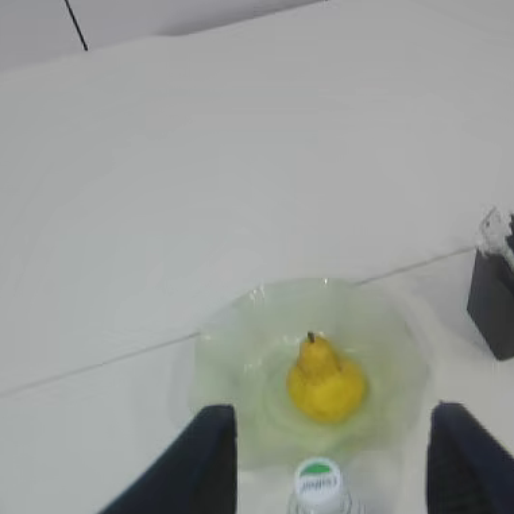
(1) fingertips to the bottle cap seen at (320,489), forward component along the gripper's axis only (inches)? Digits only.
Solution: 9.5
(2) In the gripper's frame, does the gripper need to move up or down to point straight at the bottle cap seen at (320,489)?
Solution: down
